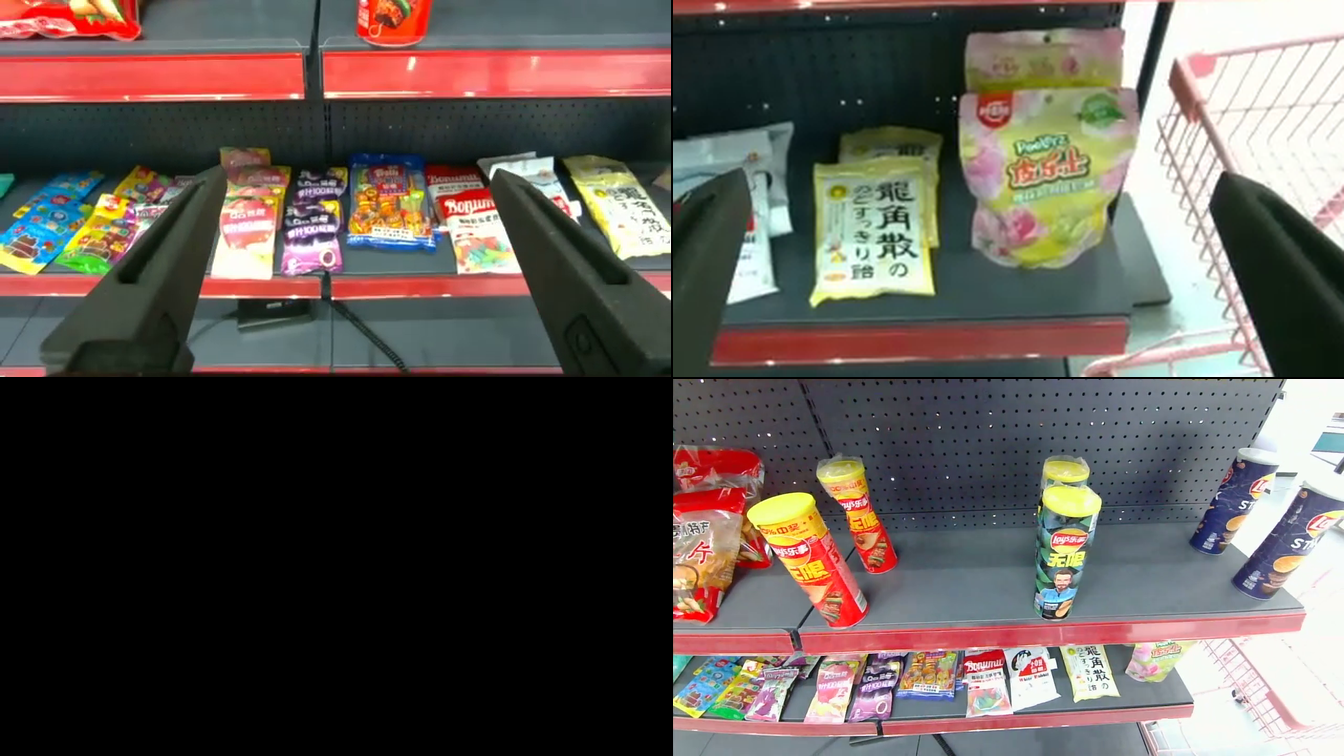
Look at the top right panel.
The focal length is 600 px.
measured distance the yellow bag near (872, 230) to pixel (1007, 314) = 17.3 centimetres
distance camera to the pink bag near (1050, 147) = 59.7 centimetres
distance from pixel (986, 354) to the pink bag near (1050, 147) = 23.0 centimetres
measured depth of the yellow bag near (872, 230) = 66.2 centimetres
